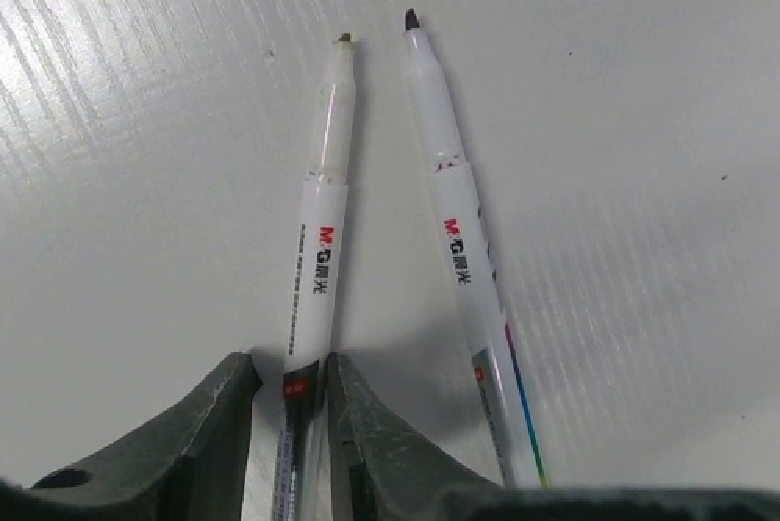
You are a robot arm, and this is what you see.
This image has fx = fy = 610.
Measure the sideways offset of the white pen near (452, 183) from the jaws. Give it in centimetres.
Right by 2.8cm.
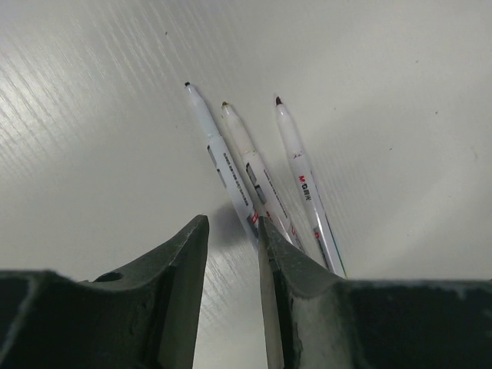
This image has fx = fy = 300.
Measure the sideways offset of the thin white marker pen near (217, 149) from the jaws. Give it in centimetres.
Left by 1.6cm.
